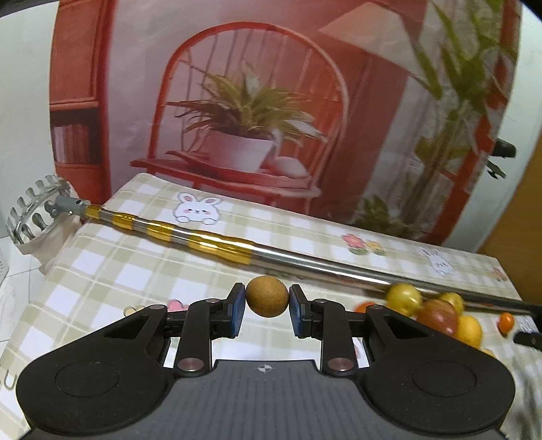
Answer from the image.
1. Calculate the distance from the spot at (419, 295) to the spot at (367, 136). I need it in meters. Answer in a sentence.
Measured point to point, the spot at (419, 295) and the spot at (367, 136) are 0.399 meters apart.
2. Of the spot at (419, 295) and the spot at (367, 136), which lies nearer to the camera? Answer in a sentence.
Between the spot at (419, 295) and the spot at (367, 136), the one closer to the camera is the spot at (419, 295).
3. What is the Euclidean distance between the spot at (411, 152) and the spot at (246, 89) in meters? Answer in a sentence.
The spot at (411, 152) and the spot at (246, 89) sit about 0.426 meters from each other.
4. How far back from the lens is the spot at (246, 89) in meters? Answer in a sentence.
The spot at (246, 89) appears at a camera distance of 0.474 meters.
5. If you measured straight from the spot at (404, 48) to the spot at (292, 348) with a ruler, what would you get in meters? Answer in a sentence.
Measured point to point, the spot at (404, 48) and the spot at (292, 348) are 0.609 meters apart.
